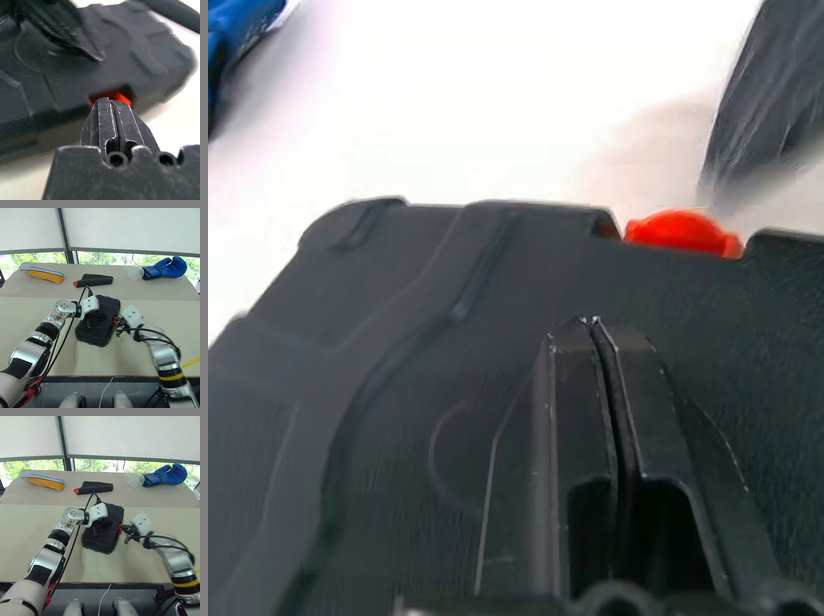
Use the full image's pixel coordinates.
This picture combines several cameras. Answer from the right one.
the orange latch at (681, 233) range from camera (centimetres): 12.9
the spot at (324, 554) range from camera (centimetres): 10.1
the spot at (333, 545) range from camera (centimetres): 10.1
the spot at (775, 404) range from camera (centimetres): 8.8
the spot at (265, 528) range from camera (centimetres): 10.9
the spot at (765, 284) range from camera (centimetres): 10.3
